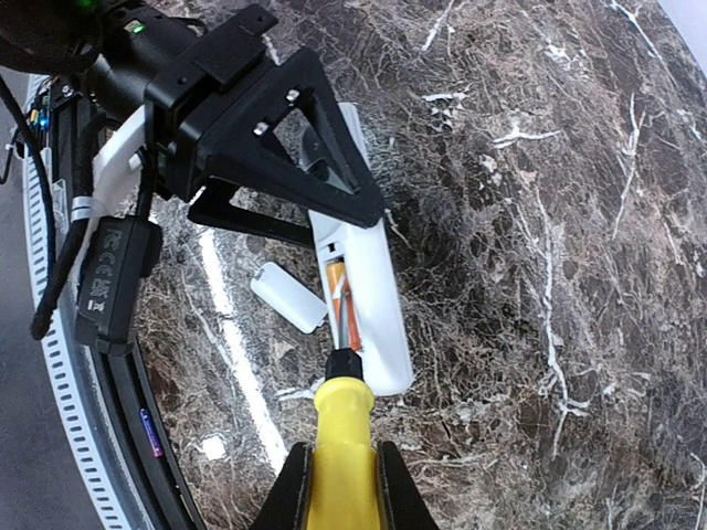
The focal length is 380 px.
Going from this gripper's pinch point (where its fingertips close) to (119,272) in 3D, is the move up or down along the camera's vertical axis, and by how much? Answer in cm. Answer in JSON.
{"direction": "up", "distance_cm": 5.0}

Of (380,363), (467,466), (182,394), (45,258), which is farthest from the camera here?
(45,258)

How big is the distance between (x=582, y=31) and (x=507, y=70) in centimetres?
12.8

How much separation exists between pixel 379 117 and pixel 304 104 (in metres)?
0.17

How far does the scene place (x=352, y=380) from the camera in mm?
112

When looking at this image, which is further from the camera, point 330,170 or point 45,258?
point 45,258

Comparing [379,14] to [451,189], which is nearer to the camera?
[451,189]

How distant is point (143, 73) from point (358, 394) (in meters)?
0.15

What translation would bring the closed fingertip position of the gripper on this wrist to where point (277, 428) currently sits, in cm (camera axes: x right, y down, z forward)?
(-5.2, 7.6, 18.4)

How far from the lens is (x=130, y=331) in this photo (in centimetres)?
12.4

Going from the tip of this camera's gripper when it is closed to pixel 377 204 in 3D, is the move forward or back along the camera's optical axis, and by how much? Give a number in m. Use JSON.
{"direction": "forward", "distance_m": 0.068}

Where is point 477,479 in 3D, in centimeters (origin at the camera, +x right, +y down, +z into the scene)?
(11.0, 17.4, 26.2)

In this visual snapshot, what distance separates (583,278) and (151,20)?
343 mm

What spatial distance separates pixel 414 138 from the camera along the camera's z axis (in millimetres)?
295

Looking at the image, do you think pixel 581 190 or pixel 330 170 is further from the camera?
pixel 581 190

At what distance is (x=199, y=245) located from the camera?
297mm

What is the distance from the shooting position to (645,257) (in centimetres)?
27.1

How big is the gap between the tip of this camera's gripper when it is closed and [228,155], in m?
0.10

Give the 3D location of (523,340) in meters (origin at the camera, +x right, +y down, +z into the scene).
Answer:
(0.142, 0.059, 0.273)

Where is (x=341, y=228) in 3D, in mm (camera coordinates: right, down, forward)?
(0, -17, 169)

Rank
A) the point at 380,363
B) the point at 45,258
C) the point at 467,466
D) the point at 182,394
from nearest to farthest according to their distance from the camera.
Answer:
1. the point at 380,363
2. the point at 467,466
3. the point at 182,394
4. the point at 45,258

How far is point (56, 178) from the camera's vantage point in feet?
1.03

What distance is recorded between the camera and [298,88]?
0.14 m

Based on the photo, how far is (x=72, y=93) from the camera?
320mm

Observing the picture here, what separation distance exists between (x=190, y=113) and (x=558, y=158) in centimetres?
29.6

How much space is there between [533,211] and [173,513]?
0.41m

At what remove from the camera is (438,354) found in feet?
0.91
